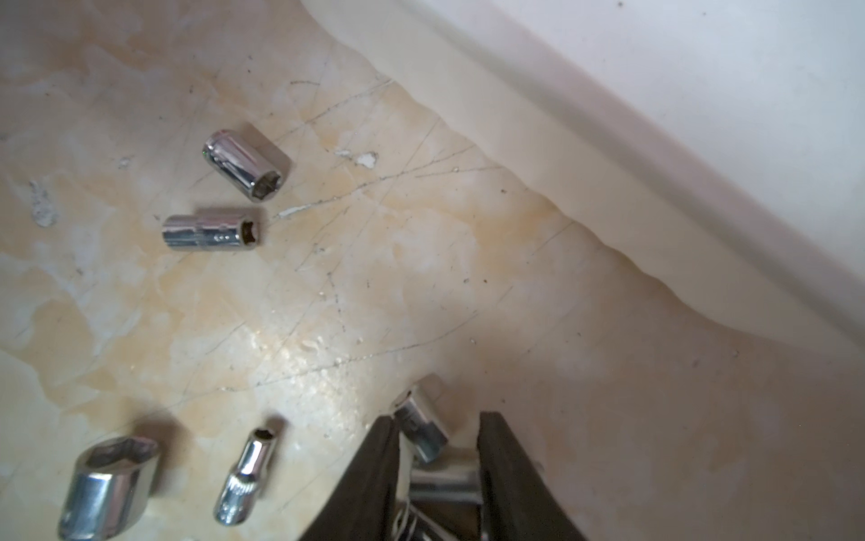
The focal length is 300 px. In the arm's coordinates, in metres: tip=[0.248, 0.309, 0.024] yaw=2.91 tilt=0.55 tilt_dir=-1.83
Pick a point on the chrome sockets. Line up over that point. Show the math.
Chrome sockets: pixel (243, 163)
Where the gripper would land: (436, 426)
Error right in the picture ≈ -0.065 m
Error up in the picture ≈ 0.082 m
Picture right, in the arm's axes = (cos(yaw), sin(yaw)) = (cos(2.91), sin(2.91)) = (-0.973, 0.230)
Picture up, in the arm's axes = (-sin(yaw), cos(yaw)) = (-0.230, -0.973)
Move = error right × picture right + error up × picture up = -0.065 × (-0.973, 0.230) + 0.082 × (-0.230, -0.973) = (0.044, -0.095) m
Target = tip + move = (0.248, 0.309) + (0.044, -0.095) = (0.292, 0.214) m
Distance to move = √(0.044² + (-0.095)²) = 0.105 m
Lined up to begin with (within 0.02 m)? 0.105 ≥ 0.02, so no
